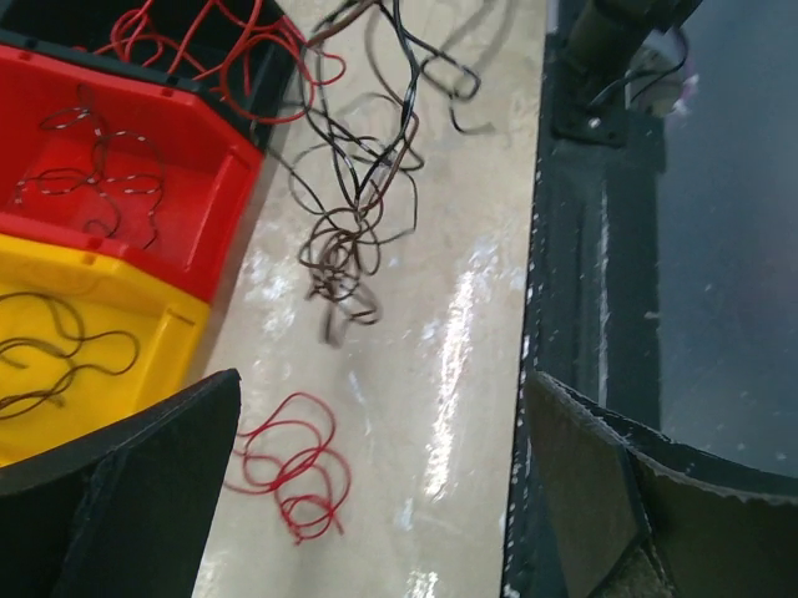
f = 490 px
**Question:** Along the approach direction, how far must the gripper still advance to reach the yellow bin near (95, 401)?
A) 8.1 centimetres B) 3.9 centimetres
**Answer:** A

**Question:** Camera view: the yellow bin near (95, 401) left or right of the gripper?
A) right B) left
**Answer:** B

